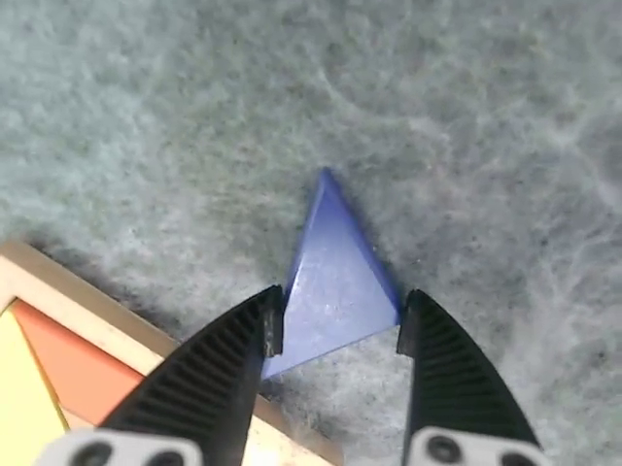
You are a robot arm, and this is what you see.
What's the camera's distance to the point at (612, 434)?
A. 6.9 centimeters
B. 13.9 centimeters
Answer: B. 13.9 centimeters
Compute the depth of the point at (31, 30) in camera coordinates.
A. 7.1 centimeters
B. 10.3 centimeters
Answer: B. 10.3 centimeters
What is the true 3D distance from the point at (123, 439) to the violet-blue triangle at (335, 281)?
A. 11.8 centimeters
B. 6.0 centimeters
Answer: B. 6.0 centimeters
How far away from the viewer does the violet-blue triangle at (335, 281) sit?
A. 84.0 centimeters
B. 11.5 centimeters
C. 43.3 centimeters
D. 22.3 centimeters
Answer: B. 11.5 centimeters
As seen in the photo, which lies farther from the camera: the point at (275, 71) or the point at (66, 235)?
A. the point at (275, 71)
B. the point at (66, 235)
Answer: B. the point at (66, 235)
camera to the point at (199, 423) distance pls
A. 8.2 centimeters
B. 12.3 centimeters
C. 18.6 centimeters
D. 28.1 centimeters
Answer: A. 8.2 centimeters
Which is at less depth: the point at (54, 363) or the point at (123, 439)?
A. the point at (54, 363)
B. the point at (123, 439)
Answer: B. the point at (123, 439)
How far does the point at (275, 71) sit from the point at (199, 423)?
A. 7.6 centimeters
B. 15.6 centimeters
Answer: A. 7.6 centimeters
